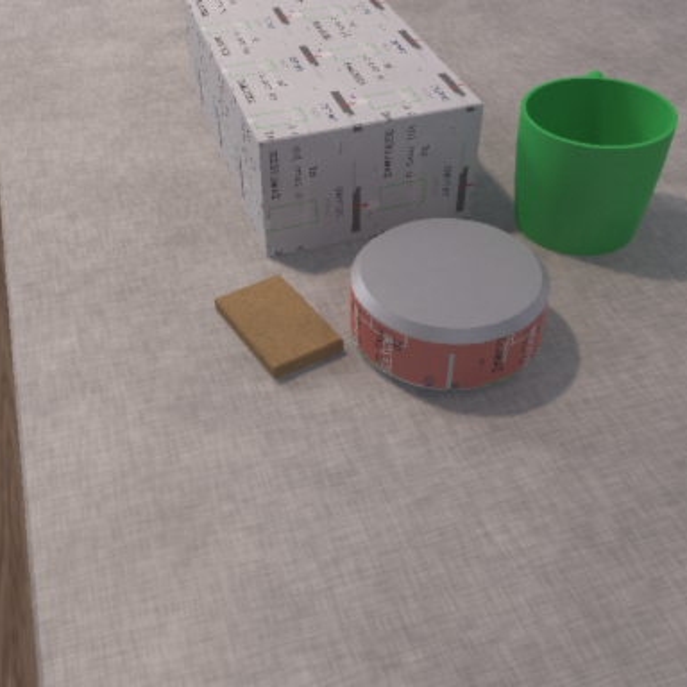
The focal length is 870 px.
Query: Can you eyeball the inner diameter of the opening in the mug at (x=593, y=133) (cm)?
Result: 7
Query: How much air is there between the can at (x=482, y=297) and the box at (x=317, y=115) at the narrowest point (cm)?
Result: 4
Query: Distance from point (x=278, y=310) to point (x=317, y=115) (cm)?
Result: 10
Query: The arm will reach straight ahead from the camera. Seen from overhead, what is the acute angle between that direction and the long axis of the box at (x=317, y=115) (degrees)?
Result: 18
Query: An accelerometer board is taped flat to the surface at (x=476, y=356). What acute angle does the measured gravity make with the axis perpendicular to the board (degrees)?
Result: 90
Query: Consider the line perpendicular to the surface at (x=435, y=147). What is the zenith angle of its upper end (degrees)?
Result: 90
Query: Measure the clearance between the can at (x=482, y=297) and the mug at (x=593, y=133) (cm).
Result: 4
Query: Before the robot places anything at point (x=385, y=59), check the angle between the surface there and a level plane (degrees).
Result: 0
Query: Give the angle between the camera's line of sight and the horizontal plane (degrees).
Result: 42
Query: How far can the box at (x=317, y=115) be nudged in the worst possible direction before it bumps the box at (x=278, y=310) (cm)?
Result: 2
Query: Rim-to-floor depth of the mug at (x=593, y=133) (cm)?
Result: 6
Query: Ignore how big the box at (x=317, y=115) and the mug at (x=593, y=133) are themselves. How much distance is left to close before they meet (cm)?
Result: 2
